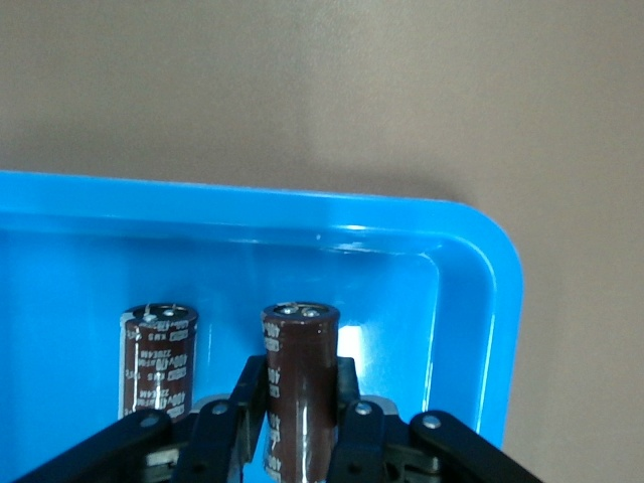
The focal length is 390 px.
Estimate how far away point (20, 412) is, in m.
0.18
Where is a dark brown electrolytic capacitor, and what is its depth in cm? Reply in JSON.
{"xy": [157, 331], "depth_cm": 15.1}
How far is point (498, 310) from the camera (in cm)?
15.6
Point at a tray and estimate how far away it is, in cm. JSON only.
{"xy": [421, 274], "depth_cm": 18.3}
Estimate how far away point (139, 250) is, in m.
0.17
